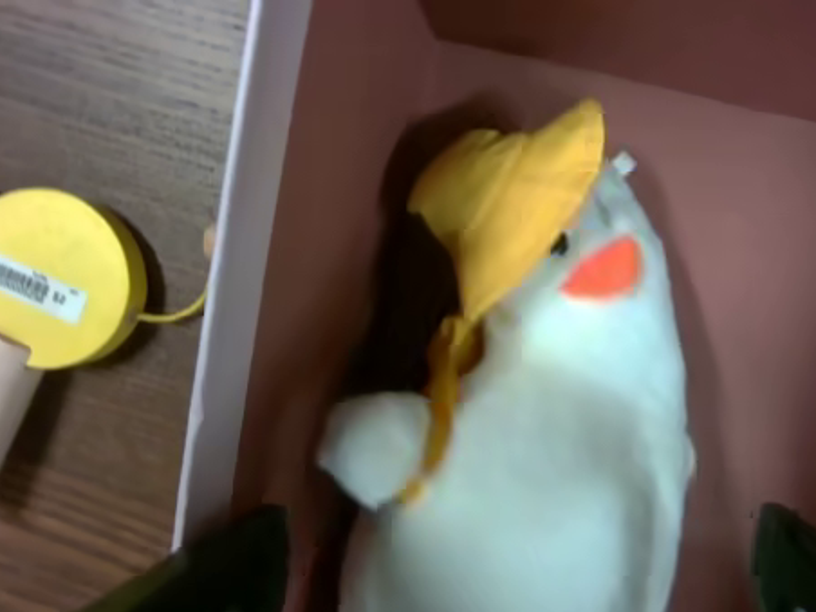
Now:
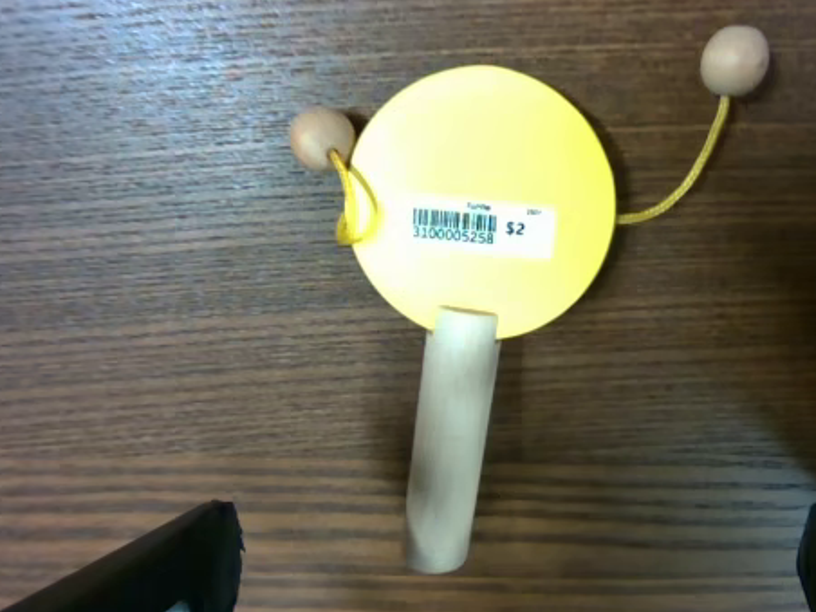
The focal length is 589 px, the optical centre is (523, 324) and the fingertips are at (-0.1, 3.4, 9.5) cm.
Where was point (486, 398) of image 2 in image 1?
[12, 401]
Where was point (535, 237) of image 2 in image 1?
[70, 308]
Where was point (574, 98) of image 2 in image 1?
[142, 233]
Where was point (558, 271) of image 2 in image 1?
[79, 334]
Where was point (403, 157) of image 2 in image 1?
[1, 230]
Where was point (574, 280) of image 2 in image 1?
[89, 343]
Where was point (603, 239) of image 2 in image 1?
[113, 323]
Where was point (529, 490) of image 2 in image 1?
[54, 495]
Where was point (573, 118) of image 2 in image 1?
[113, 244]
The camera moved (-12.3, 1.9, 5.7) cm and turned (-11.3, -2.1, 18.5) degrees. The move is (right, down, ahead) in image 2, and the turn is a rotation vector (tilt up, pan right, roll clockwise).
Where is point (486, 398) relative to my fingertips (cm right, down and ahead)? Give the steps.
Same point in image 1: (12, 401)
Lens distortion: small
With the camera's turn undone = (12, 401) rotated by (11.3, 2.1, -18.5) degrees = (93, 431)
Shift in x = 93 - 486 = -393 px
Pixels from centre = 93 - 523 = -430 px
Depth = (focal length * move right - pixels from centre * move ahead) / shift = (589 * (-12.3) - (-430) * 5.7) / (-393) = (-7244.7 - (-2451)) / (-393) = -4793.7 / (-393) = 12.2 cm
Right of the camera = (x - centre x) * depth / focal length = (486 - 523) * 12.2 / 589 = -0.8 cm
Down from the camera = (y - centre y) * depth / focal length = (398 - 324) * 12.2 / 589 = 1.5 cm
Offset = (right, down, depth) - fingertips = (-0.8, 1.5, 12.2) - (-0.1, 3.4, 9.5) = (-0.7, -1.9, 2.7) cm
Between the fingers? no
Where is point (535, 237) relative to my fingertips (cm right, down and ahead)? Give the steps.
Same point in image 1: (70, 308)
Lens distortion: small
With the camera's turn undone = (70, 308) rotated by (11.3, 2.1, -18.5) degrees = (102, 333)
Shift in x = 102 - 535 = -433 px
Pixels from centre = 102 - 523 = -421 px
Depth = (focal length * move right - pixels from centre * move ahead) / shift = (589 * (-12.3) - (-421) * 5.7) / (-433) = (-7244.7 - (-2399.7)) / (-433) = -4845 / (-433) = 11.2 cm
Right of the camera = (x - centre x) * depth / focal length = (535 - 523) * 11.2 / 589 = 0.2 cm
Down from the camera = (y - centre y) * depth / focal length = (237 - 324) * 11.2 / 589 = -1.7 cm
Offset = (right, down, depth) - fingertips = (0.2, -1.7, 11.2) - (-0.1, 3.4, 9.5) = (0.3, -5.1, 1.7) cm
Between the fingers? no
